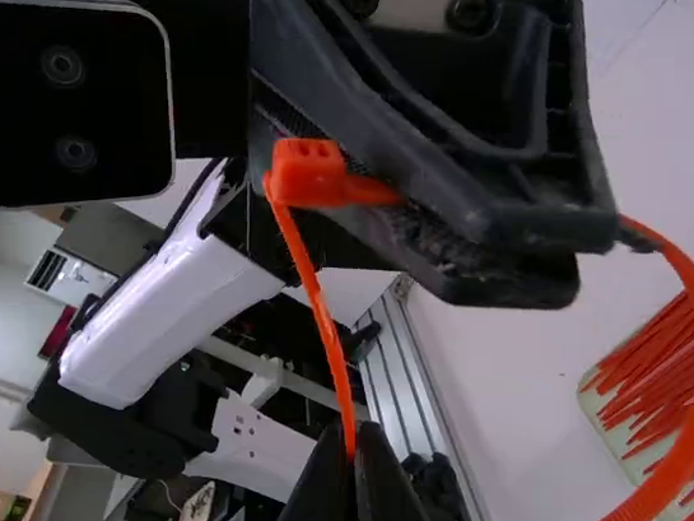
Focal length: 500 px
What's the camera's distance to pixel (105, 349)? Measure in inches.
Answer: ~12.4 inches
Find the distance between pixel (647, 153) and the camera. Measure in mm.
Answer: ~659 millimeters
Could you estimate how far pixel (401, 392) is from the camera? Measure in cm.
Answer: ~78.1 centimeters
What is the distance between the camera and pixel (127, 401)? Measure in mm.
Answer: ~347 millimeters
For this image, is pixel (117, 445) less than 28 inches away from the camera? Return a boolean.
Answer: true
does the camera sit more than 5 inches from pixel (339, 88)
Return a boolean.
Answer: false
